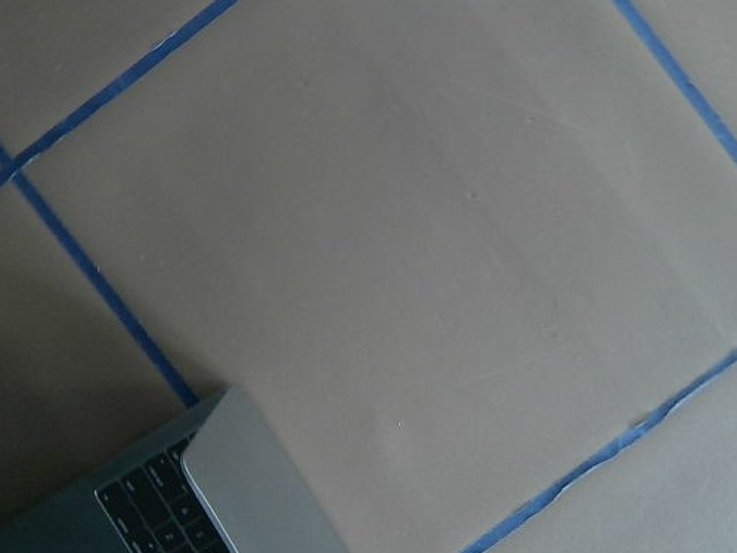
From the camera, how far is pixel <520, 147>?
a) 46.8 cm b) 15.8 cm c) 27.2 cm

a) 46.8 cm

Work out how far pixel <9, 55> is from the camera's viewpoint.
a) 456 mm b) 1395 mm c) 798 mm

a) 456 mm

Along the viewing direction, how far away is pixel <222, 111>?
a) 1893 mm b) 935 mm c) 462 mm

c) 462 mm

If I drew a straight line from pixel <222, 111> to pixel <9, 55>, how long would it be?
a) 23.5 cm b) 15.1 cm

b) 15.1 cm

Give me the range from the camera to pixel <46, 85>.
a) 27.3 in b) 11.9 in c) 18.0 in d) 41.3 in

c) 18.0 in

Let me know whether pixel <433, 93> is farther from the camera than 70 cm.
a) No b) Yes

a) No

